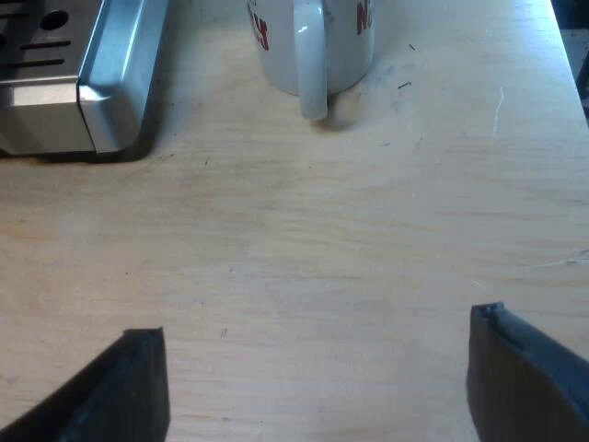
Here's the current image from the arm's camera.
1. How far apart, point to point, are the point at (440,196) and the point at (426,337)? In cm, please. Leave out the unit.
8.8
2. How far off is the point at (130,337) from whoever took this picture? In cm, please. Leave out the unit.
10.2
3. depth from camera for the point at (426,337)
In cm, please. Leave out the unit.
28.6
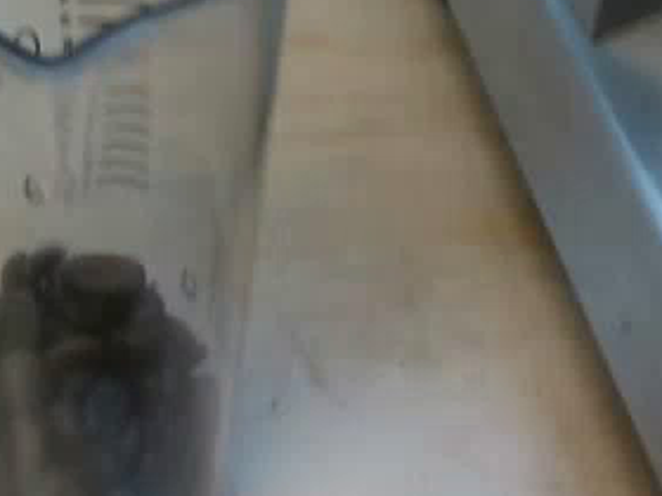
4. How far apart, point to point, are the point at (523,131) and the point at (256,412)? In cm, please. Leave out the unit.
6.9
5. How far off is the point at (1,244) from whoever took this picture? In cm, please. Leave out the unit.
14.8
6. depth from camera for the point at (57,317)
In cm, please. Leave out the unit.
15.8
